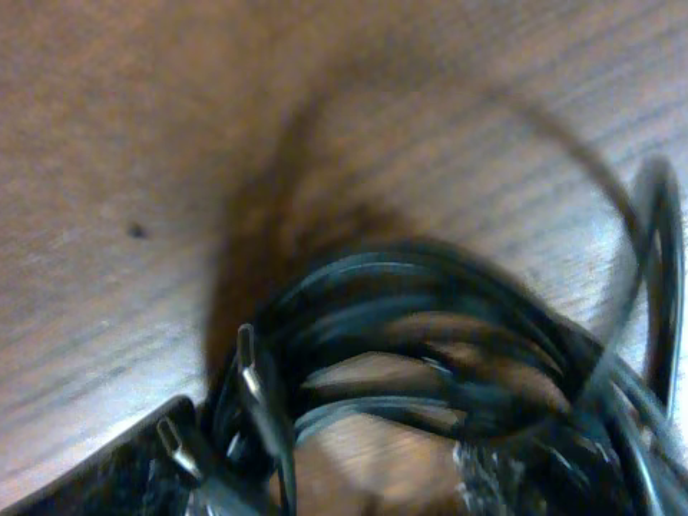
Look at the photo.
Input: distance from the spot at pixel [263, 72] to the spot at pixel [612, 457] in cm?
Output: 10.1
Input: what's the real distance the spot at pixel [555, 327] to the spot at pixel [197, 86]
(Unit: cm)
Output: 8.3
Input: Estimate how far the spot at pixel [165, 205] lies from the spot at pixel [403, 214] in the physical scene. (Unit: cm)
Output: 4.5
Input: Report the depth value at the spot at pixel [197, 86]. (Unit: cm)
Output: 8.1
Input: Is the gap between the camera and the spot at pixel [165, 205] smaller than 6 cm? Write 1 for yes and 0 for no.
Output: 0
